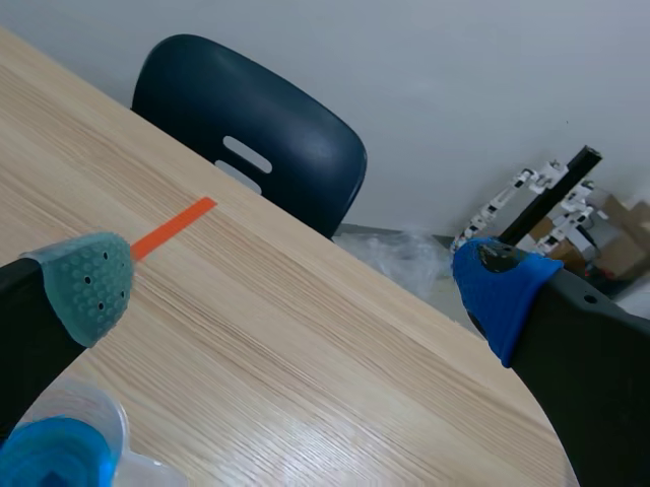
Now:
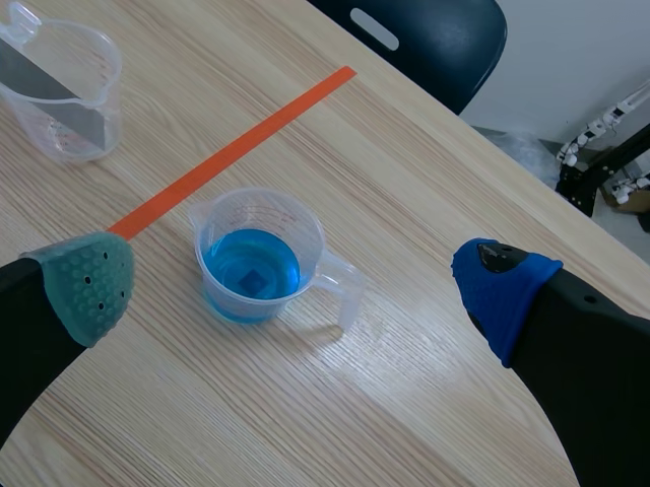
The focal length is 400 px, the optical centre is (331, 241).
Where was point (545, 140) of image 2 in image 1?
[438, 235]
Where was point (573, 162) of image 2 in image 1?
hidden
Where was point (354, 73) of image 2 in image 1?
[215, 204]
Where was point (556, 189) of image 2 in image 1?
[454, 279]
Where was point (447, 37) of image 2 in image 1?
[314, 161]
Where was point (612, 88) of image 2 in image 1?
[483, 189]
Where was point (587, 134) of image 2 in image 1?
[471, 228]
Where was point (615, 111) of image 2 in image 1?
[490, 207]
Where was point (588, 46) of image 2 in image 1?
[455, 155]
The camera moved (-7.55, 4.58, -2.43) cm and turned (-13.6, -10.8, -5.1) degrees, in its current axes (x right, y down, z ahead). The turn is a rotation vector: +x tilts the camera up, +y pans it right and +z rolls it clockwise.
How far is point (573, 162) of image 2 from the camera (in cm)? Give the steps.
Match in image 1: hidden, so can't triangulate
Estimated depth ≈ 169.6 cm
